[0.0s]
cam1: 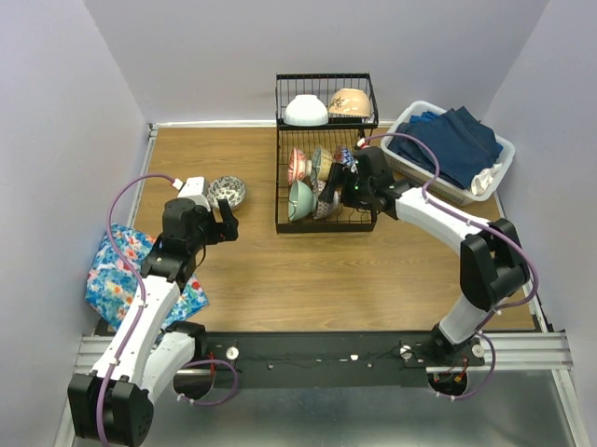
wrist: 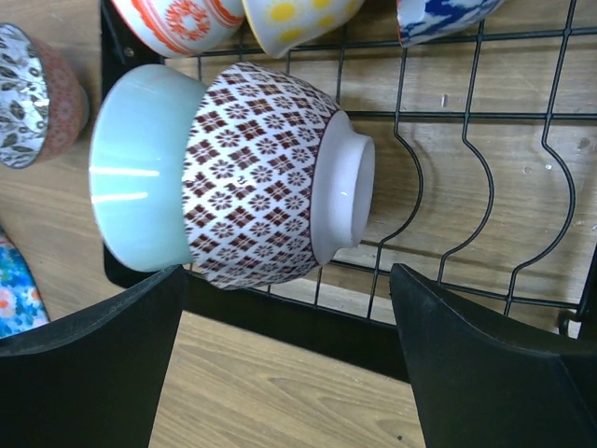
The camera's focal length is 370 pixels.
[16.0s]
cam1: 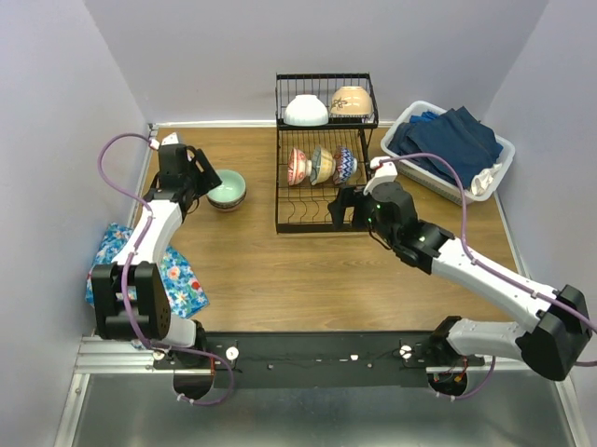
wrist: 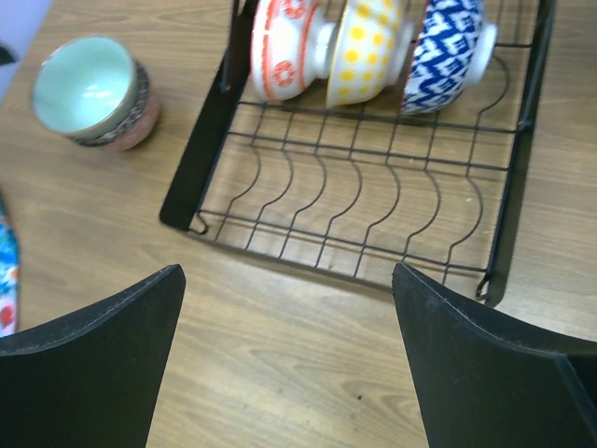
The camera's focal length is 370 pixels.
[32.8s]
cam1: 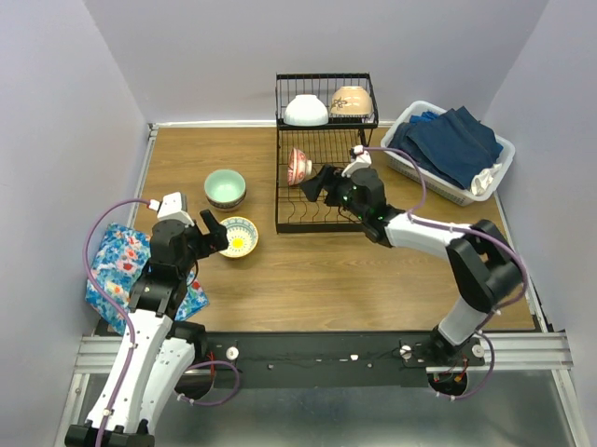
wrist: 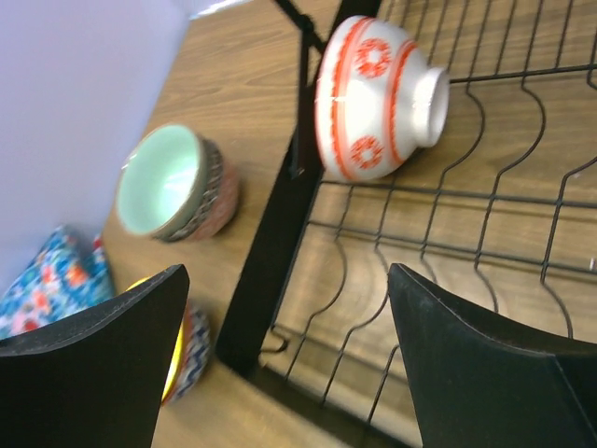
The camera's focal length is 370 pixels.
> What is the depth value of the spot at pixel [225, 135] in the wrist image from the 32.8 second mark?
46.8 cm
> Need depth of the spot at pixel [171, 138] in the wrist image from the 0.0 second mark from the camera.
17.1 cm
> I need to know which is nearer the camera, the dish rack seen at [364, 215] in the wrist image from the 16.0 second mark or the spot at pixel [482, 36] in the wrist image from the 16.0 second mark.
the spot at pixel [482, 36] in the wrist image from the 16.0 second mark
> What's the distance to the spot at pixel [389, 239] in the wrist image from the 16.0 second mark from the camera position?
34.0 cm
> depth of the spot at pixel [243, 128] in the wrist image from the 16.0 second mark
42.0 cm
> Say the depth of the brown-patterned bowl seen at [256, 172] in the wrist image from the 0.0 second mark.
14.0 cm
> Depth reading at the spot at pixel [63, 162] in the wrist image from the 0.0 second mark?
37.8 cm
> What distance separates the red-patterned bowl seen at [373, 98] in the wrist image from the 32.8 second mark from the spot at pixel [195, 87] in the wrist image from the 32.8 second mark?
42.3 cm
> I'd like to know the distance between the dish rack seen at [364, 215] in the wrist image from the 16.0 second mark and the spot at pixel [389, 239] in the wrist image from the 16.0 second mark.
3.5 cm
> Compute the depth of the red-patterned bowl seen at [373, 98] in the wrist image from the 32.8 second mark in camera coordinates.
21.4 cm
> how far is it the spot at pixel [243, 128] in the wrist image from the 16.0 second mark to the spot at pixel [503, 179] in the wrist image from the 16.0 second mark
27.4 cm
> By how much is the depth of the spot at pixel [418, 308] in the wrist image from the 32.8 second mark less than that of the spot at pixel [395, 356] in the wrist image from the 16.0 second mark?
20.1 cm
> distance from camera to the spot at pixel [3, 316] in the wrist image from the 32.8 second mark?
51.0 cm
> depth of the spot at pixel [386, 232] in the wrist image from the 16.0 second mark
34.3 cm
